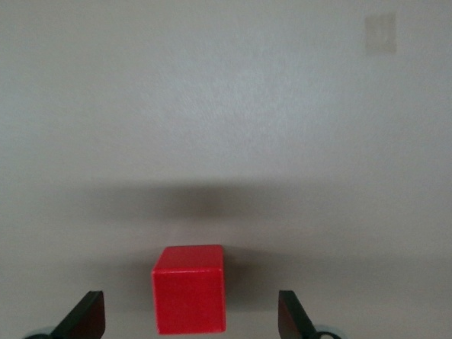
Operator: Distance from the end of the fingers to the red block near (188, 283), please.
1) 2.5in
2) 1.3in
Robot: 2)
